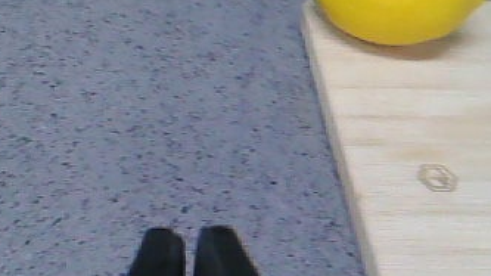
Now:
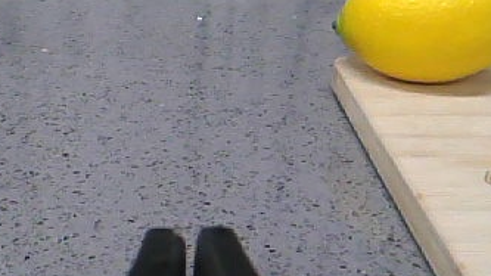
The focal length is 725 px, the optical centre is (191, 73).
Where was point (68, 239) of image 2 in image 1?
[61, 221]
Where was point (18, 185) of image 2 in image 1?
[13, 154]
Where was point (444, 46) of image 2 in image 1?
[404, 25]
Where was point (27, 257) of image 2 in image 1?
[27, 241]
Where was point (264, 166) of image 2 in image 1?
[231, 132]
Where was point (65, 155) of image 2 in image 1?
[53, 116]
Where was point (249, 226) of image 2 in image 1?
[215, 208]
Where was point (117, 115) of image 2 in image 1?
[99, 62]
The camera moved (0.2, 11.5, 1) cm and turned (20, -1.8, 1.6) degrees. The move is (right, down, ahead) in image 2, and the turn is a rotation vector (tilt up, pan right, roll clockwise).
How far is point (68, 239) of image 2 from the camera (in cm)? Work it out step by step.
In image 1: (61, 221)
Lens distortion: small
Corrected for the turn = (61, 221) rotated by (-20, 1.8, -1.6) degrees = (76, 520)
Shift in y = 520 - 239 = 281 px
Pixels from centre = 520 - 73 = 447 px
Depth = (focal length * move down - pixels from centre * move ahead) / shift = (725 * 11.5 - 447 * 1) / 281 = (8337.5 - 447) / 281 = 7890.5 / 281 = 28.1 cm
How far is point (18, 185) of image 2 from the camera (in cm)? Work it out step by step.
In image 1: (13, 154)
Lens distortion: small
Corrected for the turn = (13, 154) rotated by (-20, 1.8, -1.6) degrees = (25, 436)
Shift in y = 436 - 185 = 251 px
Pixels from centre = 436 - 73 = 363 px
Depth = (focal length * move down - pixels from centre * move ahead) / shift = (725 * 11.5 - 363 * 1) / 251 = (8337.5 - 363) / 251 = 7974.5 / 251 = 31.8 cm
